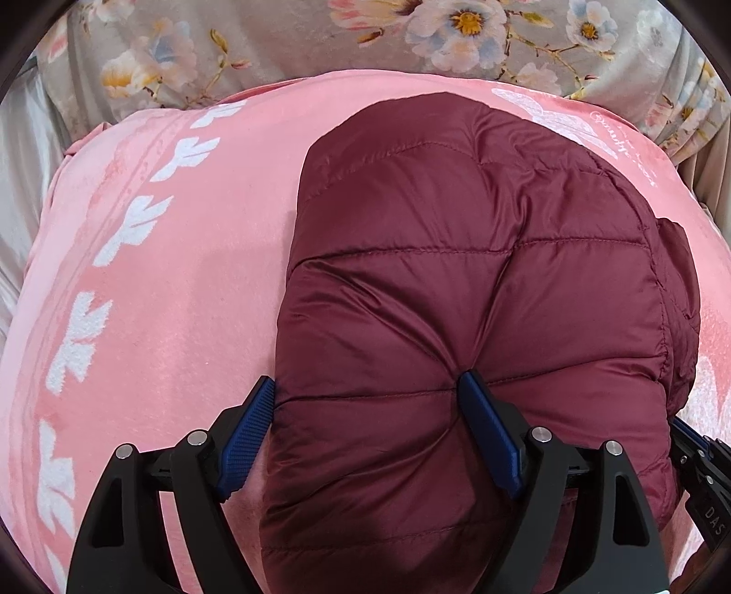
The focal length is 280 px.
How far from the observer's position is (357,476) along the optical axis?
3.61 inches

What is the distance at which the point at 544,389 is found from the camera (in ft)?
0.332

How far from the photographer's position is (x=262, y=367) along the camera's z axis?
0.479 feet

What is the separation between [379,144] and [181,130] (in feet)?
1.472

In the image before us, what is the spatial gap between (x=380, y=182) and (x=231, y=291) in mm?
119

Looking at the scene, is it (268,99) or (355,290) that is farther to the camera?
(268,99)

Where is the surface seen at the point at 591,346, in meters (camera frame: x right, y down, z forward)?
(0.104, 0.018, 0.100)

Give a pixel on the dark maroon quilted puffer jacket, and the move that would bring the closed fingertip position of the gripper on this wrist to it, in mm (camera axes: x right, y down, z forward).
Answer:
[480, 293], offset (49, -41, -14)

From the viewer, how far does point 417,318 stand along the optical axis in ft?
0.370

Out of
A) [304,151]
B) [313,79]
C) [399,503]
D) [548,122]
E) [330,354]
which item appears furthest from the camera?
[313,79]

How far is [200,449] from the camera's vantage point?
0.211 feet

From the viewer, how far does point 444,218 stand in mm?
117

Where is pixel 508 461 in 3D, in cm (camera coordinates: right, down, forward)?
(4.1, 4.4, 6.6)

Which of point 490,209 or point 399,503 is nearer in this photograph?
point 399,503

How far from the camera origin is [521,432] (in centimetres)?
7.2

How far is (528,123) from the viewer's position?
0.466ft

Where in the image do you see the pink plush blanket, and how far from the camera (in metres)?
(174, 283), 0.183 metres

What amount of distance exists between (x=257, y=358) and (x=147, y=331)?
99 millimetres

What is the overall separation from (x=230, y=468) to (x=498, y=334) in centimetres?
11.3
